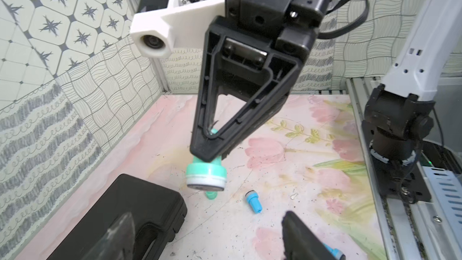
end-effector offset to the teal stamp (cm): left: 0, up: 0, forward: 3
